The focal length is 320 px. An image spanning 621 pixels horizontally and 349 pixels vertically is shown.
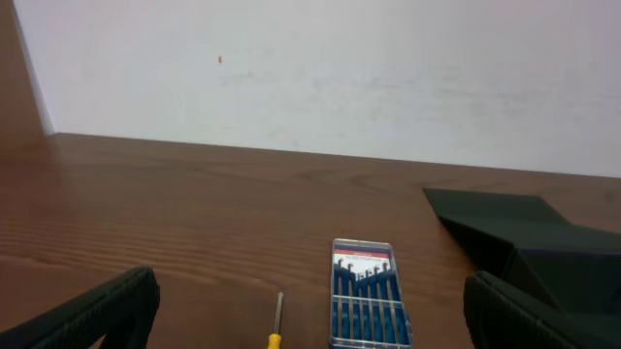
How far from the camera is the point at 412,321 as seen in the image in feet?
0.98

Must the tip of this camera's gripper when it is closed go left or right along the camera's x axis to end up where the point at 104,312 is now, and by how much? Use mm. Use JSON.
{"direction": "left", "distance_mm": 48}

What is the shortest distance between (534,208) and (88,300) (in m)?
0.57

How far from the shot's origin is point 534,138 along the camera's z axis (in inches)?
22.78

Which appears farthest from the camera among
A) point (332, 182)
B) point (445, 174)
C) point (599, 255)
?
point (445, 174)

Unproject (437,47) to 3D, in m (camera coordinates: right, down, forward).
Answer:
(0.208, -0.213, 0.525)

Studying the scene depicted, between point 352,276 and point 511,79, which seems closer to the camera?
point 352,276

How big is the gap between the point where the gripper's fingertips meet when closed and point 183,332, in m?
0.24

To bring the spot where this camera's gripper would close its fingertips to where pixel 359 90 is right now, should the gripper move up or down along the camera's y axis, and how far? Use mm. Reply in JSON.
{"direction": "up", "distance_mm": 186}

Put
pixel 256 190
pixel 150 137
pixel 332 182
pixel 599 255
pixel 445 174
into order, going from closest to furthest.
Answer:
1. pixel 599 255
2. pixel 256 190
3. pixel 332 182
4. pixel 445 174
5. pixel 150 137

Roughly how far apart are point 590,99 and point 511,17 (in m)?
0.21

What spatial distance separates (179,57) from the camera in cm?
56.9

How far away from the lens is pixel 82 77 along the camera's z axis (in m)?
0.60

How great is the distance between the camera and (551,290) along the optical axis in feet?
0.85

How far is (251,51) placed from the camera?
0.55m

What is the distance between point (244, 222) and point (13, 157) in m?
0.47

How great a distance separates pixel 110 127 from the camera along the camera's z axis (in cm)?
64.5

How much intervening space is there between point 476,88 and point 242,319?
0.52m

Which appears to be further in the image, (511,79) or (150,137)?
(150,137)

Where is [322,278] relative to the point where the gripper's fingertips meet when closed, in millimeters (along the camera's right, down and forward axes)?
(11, 78, 244)

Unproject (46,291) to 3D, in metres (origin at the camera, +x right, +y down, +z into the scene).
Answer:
(-0.261, 0.114, 0.305)

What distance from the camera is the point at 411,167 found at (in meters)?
0.60

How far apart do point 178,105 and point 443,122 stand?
50.7cm

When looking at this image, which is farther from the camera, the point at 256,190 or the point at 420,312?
the point at 256,190

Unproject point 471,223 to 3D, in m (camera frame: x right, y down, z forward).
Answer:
(0.203, 0.062, 0.402)

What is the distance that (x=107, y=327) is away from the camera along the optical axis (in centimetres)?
7.4

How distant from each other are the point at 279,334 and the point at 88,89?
0.61 meters
